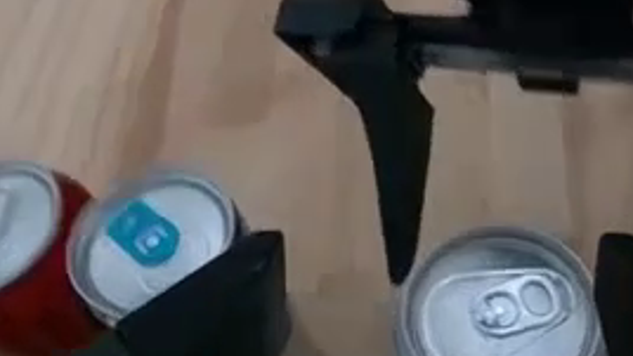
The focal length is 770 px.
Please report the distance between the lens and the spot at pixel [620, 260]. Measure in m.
Around 0.096 m.

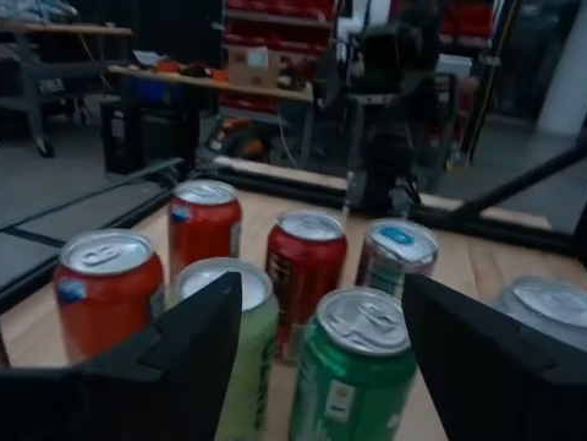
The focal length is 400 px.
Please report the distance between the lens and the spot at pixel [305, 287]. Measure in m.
Around 0.306 m.

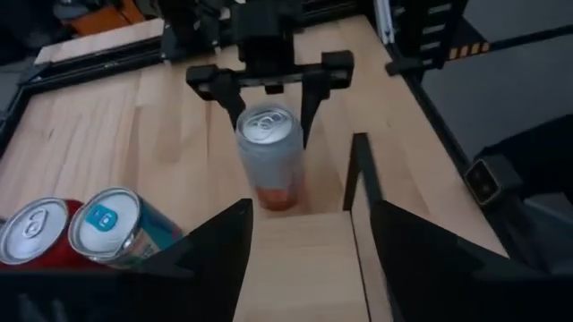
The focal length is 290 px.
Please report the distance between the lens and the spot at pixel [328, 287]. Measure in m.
Around 0.282 m.

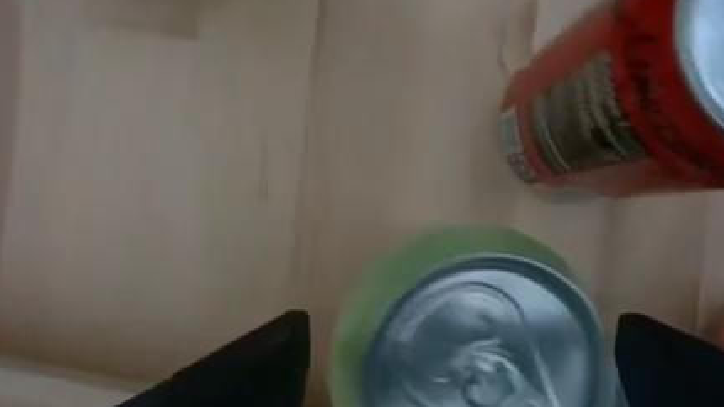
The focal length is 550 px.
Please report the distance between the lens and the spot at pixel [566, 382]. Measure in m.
Around 0.104 m.

